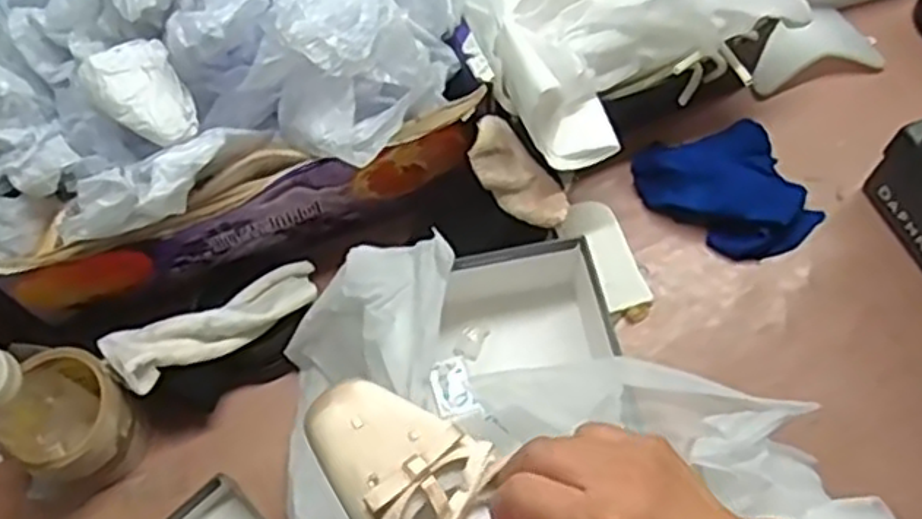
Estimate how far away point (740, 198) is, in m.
0.707
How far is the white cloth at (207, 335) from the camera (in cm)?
64.9
